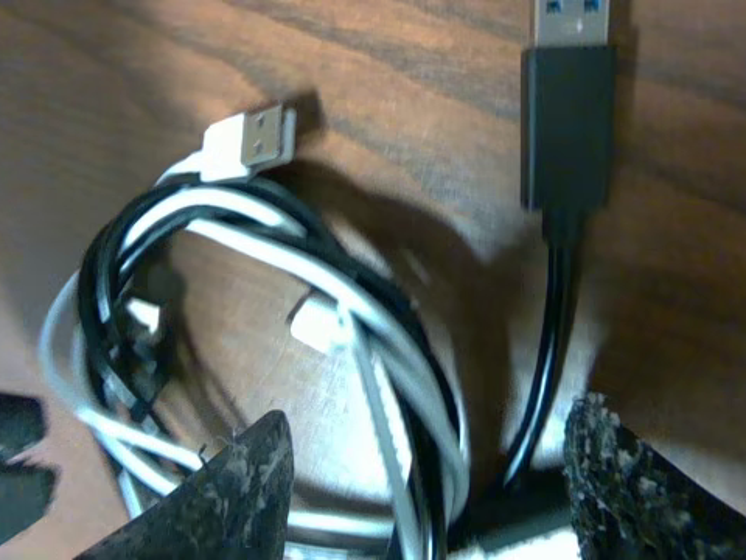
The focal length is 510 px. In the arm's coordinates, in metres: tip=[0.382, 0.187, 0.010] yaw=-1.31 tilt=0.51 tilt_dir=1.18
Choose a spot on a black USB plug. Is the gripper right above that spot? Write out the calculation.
Black USB plug: pixel (568, 59)
Going straight down, the gripper lands at: (427, 450)
Error right in the image ≈ 0.023 m
Error up in the image ≈ 0.072 m
Image right, in the arm's axes = (cos(yaw), sin(yaw)) = (cos(-1.31), sin(-1.31)) = (0.258, -0.966)
Image up, in the arm's axes = (-sin(yaw), cos(yaw)) = (0.966, 0.258)
Move = error right · image right + error up · image up = 0.023 · (0.258, -0.966) + 0.072 · (0.966, 0.258) = (0.075, -0.004) m
Goal = tip + move = (0.382, 0.187) + (0.075, -0.004) = (0.457, 0.183) m
Length of the move = √(0.075² + (-0.004)²) = 0.075 m
Lined up (within 0.02 m)? 0.075 ≥ 0.02, so no
